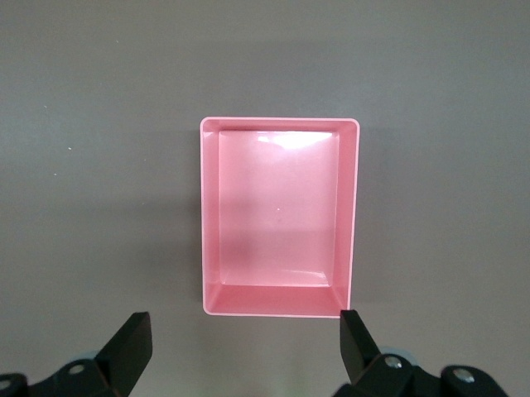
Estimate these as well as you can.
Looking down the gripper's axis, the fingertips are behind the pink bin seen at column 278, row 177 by 0.439 metres.
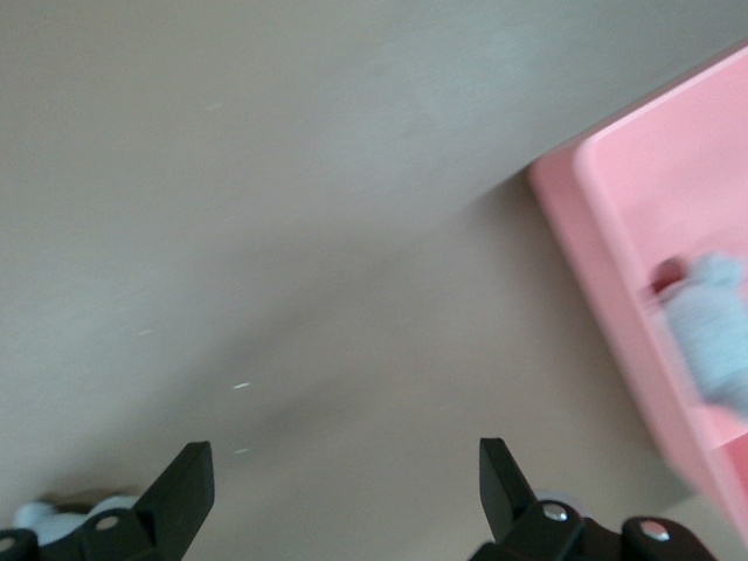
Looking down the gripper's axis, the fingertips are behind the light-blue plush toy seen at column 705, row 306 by 0.152 metres.
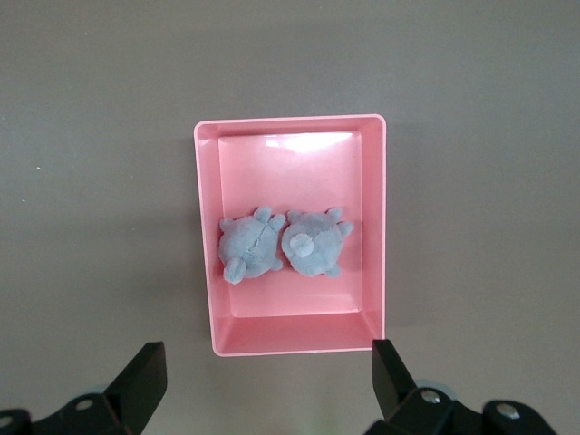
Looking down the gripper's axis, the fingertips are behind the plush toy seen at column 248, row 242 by 0.334 metres.
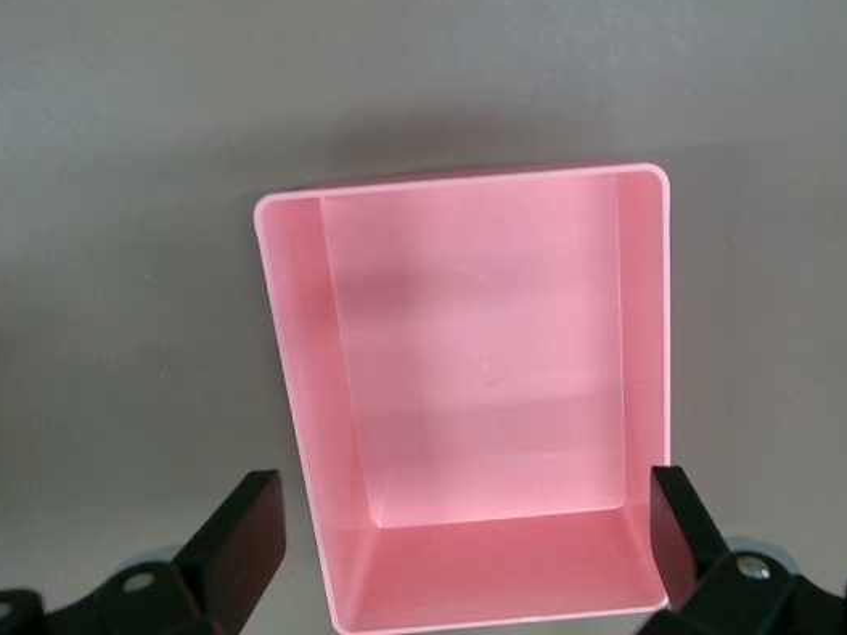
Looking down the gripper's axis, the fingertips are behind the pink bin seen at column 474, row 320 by 0.321 metres.
